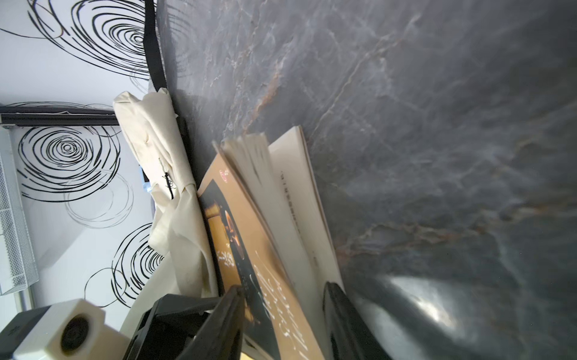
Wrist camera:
Of the two, the spot at pixel (352, 250) and the spot at pixel (384, 90), which is closest to the camera? -> spot at pixel (384, 90)
which one is more distant the spot at pixel (187, 225) or the spot at pixel (360, 14) -> spot at pixel (187, 225)
The spot at pixel (117, 293): less than 33 cm from camera? Return a boolean. -> false
